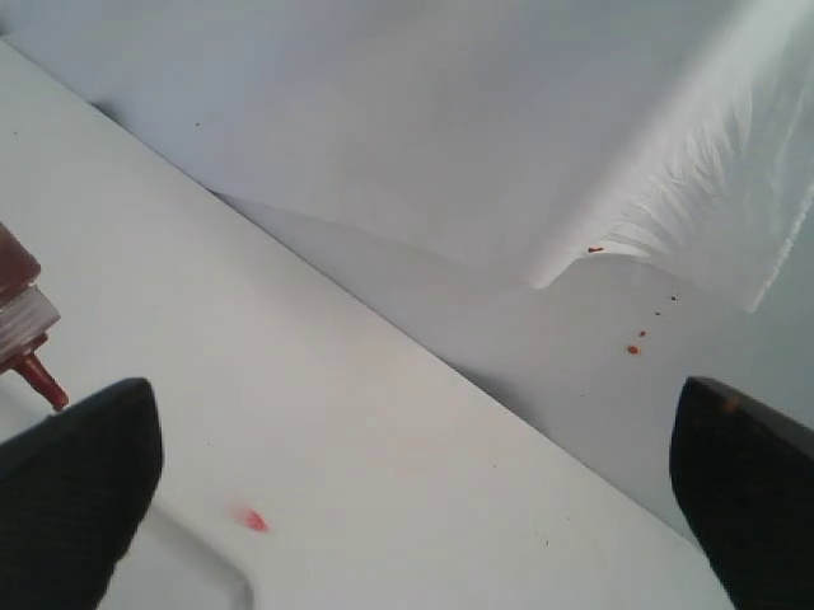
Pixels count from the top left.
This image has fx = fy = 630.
Q: how far r the fingers from the cap located at (19,319)
A) 20.2 inches B) 43.5 inches C) 93.6 inches D) 9.4 inches
A: D)
